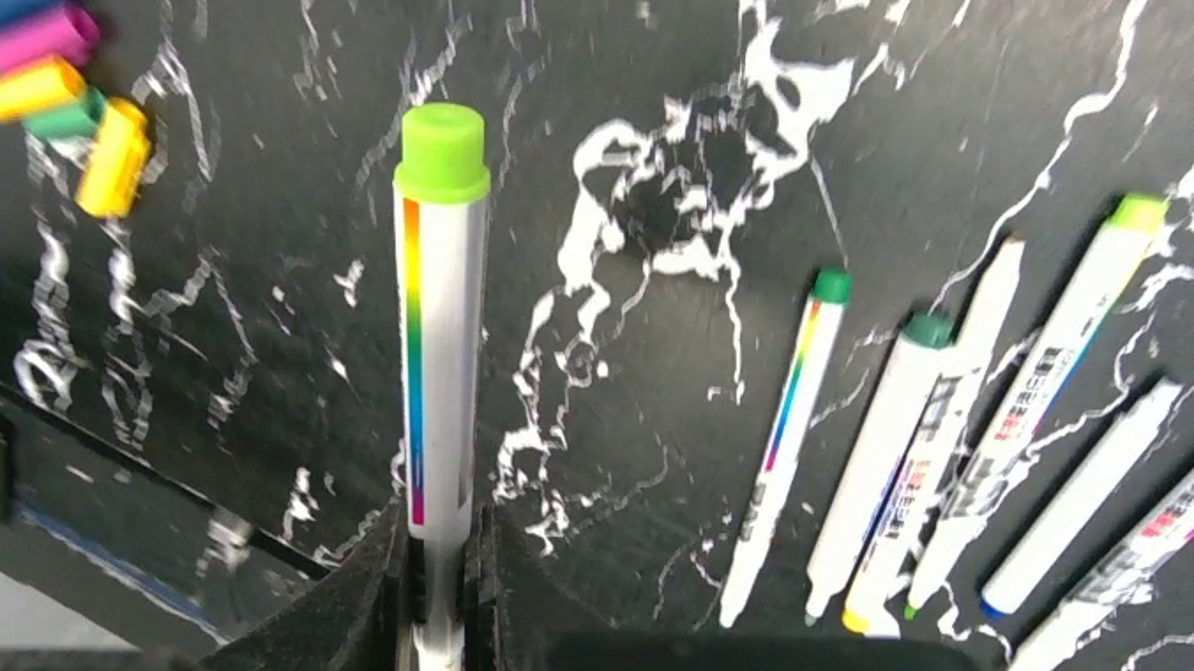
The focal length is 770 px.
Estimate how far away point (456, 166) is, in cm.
8.3
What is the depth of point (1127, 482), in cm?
21.0
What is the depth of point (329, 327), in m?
0.28
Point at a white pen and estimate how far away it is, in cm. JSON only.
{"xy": [1129, 437], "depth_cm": 19.9}
